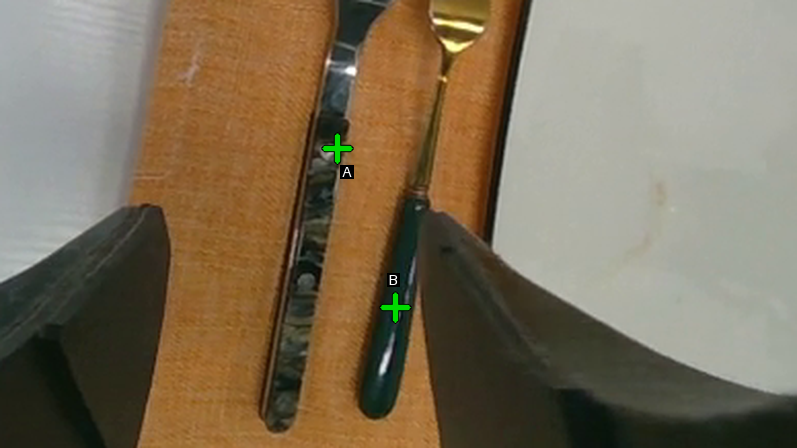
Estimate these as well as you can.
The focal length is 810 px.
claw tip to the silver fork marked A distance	121 mm
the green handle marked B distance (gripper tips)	146 mm
